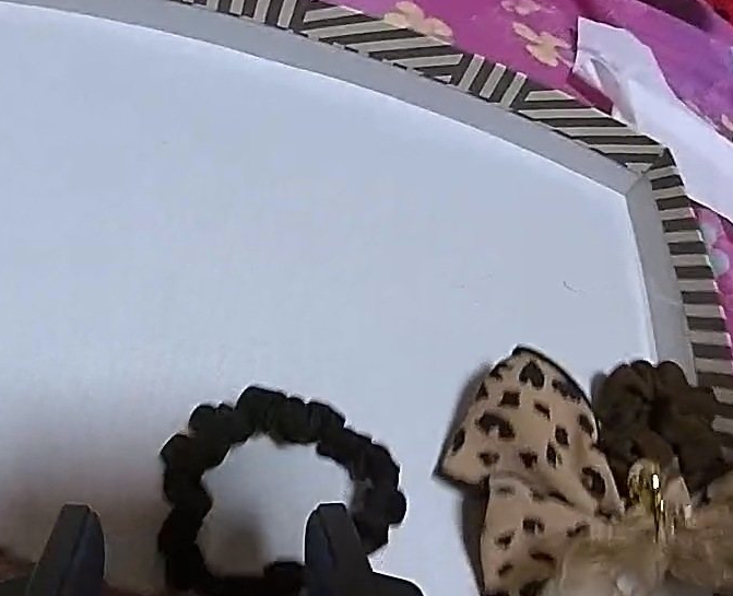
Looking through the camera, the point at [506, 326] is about 24.5 cm away.
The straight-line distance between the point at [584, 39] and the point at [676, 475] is 29.9 cm.
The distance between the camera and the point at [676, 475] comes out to 19.3 cm.
